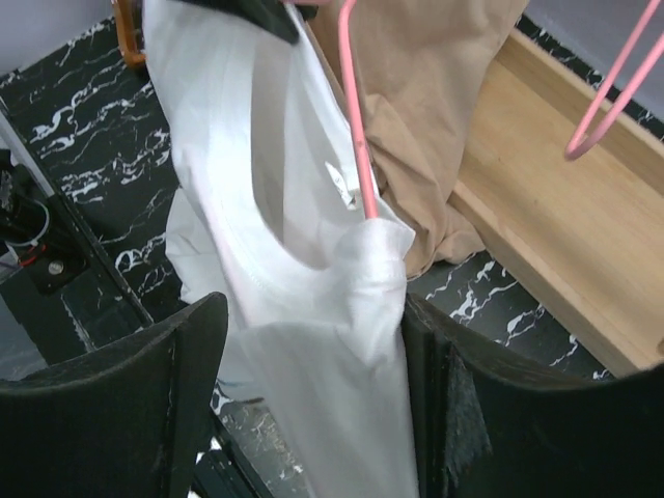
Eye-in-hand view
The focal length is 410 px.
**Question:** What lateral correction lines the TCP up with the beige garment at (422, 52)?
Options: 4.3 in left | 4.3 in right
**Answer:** 4.3 in right

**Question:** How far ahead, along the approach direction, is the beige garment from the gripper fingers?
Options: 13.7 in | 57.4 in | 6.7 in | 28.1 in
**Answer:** 13.7 in

